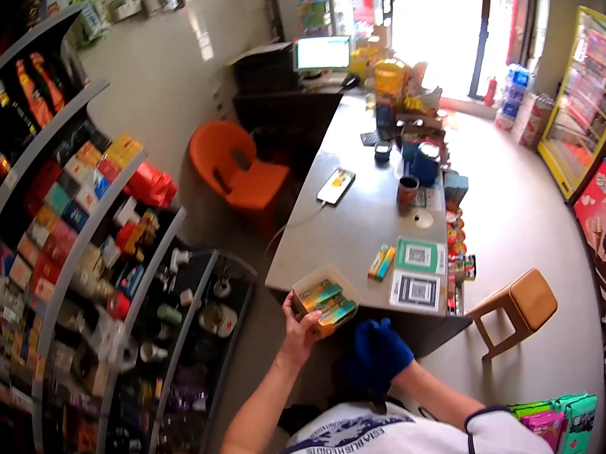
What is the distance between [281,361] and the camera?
15.22 inches

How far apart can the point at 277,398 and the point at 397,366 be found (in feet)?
0.720

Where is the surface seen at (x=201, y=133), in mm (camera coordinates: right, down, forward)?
(-540, -489, 1175)

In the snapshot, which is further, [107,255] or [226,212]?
[226,212]

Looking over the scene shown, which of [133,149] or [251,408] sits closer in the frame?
[251,408]

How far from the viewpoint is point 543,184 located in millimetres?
1446

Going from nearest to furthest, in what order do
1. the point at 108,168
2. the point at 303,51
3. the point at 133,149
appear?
the point at 108,168 < the point at 133,149 < the point at 303,51

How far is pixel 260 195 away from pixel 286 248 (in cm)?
67.5

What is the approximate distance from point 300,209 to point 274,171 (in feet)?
2.343

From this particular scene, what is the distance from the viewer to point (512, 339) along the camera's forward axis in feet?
2.545

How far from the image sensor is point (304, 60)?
1.258 metres

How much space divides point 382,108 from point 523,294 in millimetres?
1035

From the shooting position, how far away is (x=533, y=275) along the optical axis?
77.1cm

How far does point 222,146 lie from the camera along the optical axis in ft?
4.394

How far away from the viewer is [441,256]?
61.7 cm

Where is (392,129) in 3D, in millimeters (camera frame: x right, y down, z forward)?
(353, -402, 918)

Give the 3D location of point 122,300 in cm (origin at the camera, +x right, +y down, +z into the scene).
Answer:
(-58.6, 22.6, 62.4)

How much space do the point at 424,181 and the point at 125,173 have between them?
929 millimetres

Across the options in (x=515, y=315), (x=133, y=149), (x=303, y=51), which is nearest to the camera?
(x=133, y=149)

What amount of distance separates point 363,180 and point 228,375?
3.715 feet

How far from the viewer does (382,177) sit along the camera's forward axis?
828 millimetres

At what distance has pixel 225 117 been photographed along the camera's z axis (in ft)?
4.895

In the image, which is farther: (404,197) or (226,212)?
(226,212)
